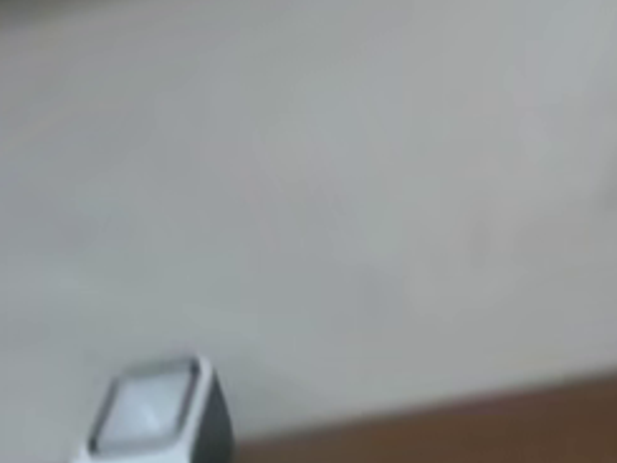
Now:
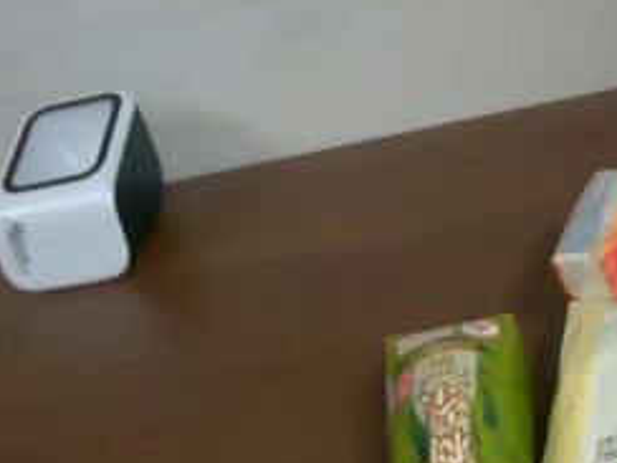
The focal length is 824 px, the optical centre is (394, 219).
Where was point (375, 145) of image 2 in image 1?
[434, 410]
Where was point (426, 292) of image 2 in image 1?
out of view
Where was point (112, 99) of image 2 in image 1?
[192, 368]
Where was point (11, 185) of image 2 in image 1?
[94, 447]
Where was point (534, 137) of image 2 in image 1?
[587, 410]
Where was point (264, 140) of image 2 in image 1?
[328, 402]
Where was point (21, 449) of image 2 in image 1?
out of view
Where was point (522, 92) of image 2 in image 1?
[573, 362]
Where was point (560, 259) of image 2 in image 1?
out of view
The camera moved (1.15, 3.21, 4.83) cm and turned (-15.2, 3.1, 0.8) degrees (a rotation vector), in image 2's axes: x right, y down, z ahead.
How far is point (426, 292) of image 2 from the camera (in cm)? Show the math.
Match in image 1: out of view, so can't triangulate
Estimated depth ≈ 44.3 cm
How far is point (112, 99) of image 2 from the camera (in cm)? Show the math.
Match in image 1: (192, 368)
Lens distortion: small
With the camera's turn undone = (192, 368) rotated by (15.2, -3.1, -0.8) degrees = (147, 151)
Parallax in y = 151 − 99 = 52 px
Pixels from centre = 151 − 219 = -68 px
Depth = (focal length × move down − pixels from centre × move ahead) / parallax = (824 × 3.21 − (-68) × 4.83) / 52 = (2645.04 − (-328.44)) / 52 = 2973.48 / 52 = 57.2 cm
